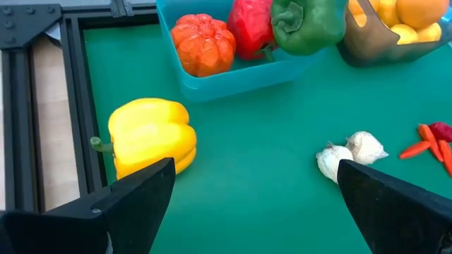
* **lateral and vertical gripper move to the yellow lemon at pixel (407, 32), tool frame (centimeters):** right by 27.2, then up by 7.7
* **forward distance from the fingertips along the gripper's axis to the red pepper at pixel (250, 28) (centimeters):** 19.5
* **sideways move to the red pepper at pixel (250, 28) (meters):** right by 0.015
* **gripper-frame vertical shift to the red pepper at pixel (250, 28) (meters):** up by 0.075
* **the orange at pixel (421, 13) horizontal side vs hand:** right
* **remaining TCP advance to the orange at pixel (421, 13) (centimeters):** 29.4
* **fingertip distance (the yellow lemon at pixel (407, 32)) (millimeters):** 408
